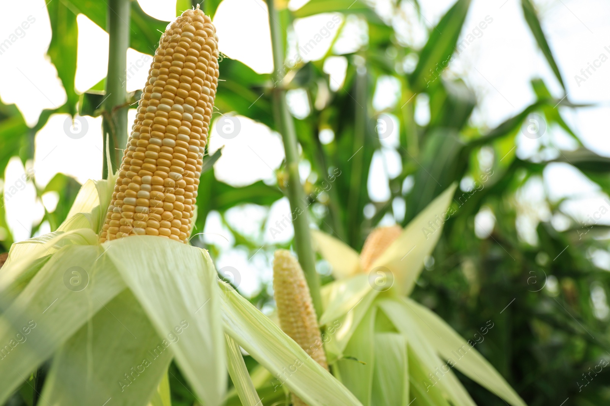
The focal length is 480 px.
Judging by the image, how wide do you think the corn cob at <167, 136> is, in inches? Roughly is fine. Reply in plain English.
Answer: The span of the corn cob at <167, 136> from edge to edge is 2 inches.
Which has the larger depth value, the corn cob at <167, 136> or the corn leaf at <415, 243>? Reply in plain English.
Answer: Given the corn cob at <167, 136> and the corn leaf at <415, 243>, the farther one from the lens is the corn leaf.
